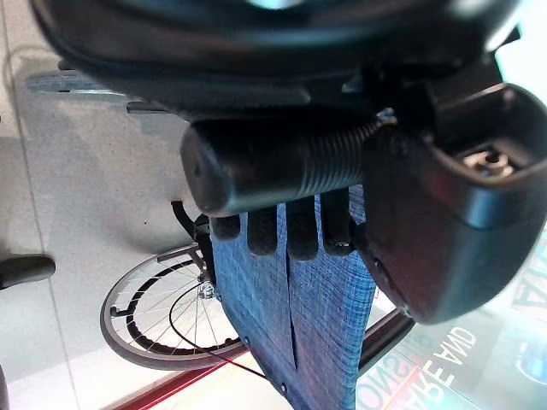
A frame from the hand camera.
Input: Tell me if point (11, 387) is beyond 30 centimetres from the camera. Format: JSON
Output: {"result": true}
Input: How far into the scene is point (446, 202), counting from the camera? Use centimetres. Format: JSON
Output: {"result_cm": 5}
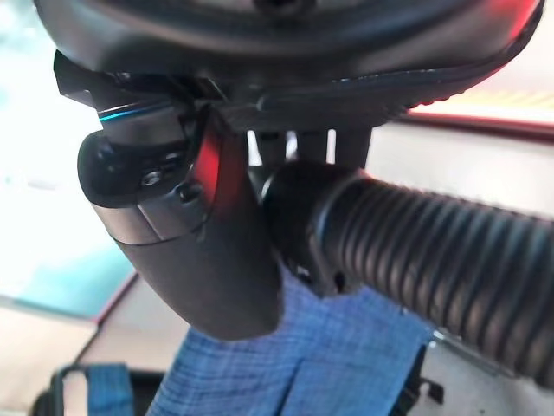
Input: Tell me if point (105, 71) is beyond 3 centimetres from the camera. Format: JSON
Output: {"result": true}
Input: How far into the scene is point (349, 234), counting from the camera? Use centimetres. Format: JSON
Output: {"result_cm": 6}
